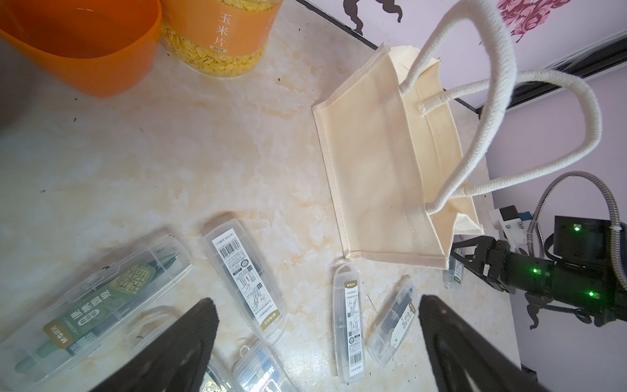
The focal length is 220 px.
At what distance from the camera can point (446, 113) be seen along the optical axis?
29.1cm

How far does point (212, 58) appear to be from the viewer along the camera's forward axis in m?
0.25

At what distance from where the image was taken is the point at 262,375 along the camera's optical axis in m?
0.23

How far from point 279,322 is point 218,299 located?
7.3cm

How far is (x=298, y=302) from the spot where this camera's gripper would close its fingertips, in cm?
21.2

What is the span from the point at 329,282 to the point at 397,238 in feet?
0.40

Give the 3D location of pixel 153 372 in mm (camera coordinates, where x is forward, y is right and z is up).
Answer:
(63, -47, -50)

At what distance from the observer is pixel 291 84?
0.34m

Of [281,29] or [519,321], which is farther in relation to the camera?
[519,321]

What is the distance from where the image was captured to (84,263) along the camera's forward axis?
0.19 m

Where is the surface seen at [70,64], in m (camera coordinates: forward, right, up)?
(0.163, -0.184, 0.086)

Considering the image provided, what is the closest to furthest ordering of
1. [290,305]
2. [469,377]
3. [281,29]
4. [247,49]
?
[469,377] → [247,49] → [290,305] → [281,29]

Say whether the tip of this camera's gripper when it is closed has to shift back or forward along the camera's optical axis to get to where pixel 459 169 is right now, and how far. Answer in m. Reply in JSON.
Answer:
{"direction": "forward", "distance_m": 0.067}

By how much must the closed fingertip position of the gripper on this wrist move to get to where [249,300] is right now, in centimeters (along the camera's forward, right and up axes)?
(14.4, -7.3, -6.4)

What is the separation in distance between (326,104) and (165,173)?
0.24m

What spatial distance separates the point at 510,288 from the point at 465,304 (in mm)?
114

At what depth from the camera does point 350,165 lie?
31.0 cm

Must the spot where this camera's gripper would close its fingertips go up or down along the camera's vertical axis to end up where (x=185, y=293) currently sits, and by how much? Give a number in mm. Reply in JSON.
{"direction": "down", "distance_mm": 52}

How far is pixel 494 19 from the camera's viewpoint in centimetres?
11.6

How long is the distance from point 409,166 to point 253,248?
7.64 inches

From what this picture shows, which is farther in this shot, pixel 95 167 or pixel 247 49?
pixel 247 49

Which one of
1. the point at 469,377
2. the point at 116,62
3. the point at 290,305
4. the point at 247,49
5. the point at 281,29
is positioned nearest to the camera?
the point at 469,377

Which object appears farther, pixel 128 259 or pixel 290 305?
pixel 290 305

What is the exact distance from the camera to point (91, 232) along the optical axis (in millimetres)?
199

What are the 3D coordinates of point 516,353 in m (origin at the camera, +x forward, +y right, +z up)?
(0.559, 0.514, -0.397)

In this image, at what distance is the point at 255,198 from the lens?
283 mm

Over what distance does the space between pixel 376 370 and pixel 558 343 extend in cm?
59.7
